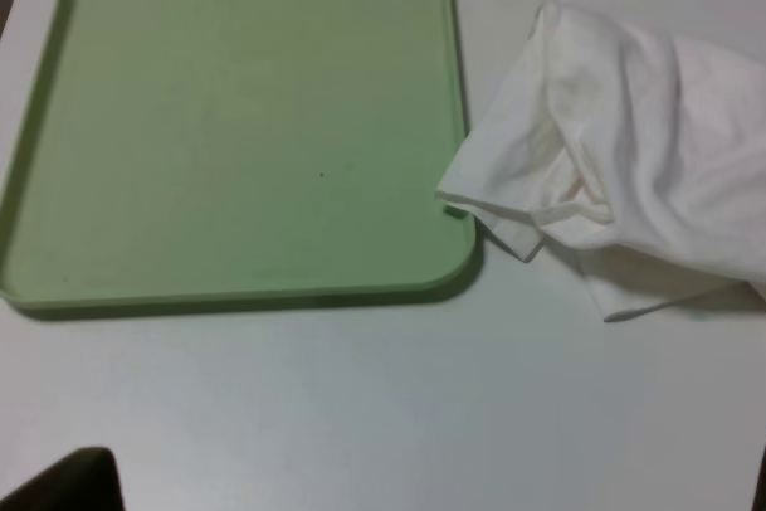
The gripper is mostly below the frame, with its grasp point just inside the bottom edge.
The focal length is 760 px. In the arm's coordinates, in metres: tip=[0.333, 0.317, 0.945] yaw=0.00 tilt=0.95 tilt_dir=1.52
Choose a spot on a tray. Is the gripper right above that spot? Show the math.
Tray: at (233, 150)
Where the gripper would land: below the picture
Gap right in the picture ≈ -0.082 m
Gap up in the picture ≈ 0.249 m
Picture right, in the arm's axes = (cos(yaw), sin(yaw)) = (cos(0.00), sin(0.00)) = (1.000, 0.000)
Picture up, in the arm's axes = (-sin(yaw), cos(yaw)) = (0.000, 1.000)
Move = gap right × picture right + gap up × picture up = -0.082 × (1.000, 0.000) + 0.249 × (0.000, 1.000) = (-0.082, 0.249) m
Goal = tip + move = (0.333, 0.317) + (-0.082, 0.249) = (0.251, 0.566) m
Distance to move = √((-0.082)² + 0.249²) = 0.262 m
Lined up (within 0.02 m)? 0.262 ≥ 0.02, so no
